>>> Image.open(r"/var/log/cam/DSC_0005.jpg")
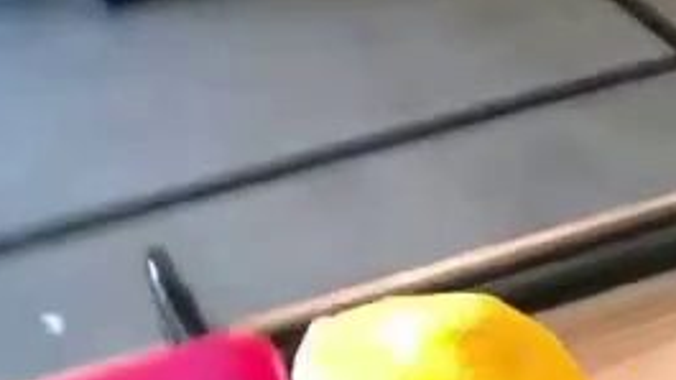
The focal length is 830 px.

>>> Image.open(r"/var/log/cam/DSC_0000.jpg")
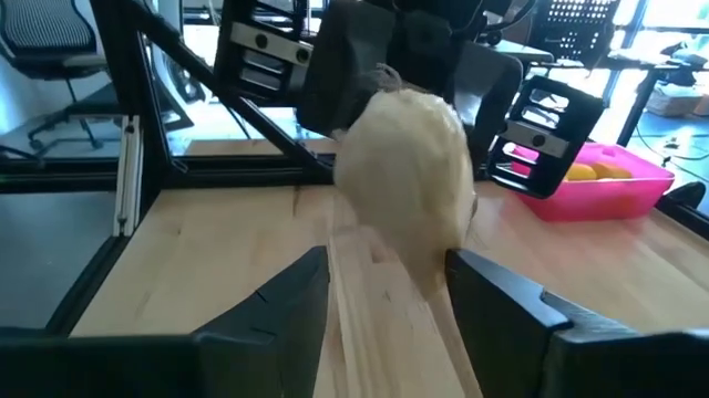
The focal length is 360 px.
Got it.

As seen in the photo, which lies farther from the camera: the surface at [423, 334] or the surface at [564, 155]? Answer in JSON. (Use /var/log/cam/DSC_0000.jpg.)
{"result": "surface at [423, 334]"}
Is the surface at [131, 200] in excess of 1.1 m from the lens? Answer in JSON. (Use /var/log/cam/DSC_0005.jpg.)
{"result": true}
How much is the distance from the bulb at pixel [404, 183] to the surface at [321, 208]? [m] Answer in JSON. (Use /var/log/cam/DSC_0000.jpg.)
{"result_m": 0.39}
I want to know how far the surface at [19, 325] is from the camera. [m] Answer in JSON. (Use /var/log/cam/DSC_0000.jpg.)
{"result_m": 0.31}
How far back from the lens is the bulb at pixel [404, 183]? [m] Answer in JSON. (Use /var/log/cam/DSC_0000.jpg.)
{"result_m": 0.11}
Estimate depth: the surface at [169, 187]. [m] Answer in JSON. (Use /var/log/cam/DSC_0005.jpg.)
{"result_m": 1.95}
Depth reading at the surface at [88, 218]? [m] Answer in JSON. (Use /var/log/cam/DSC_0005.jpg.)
{"result_m": 1.90}
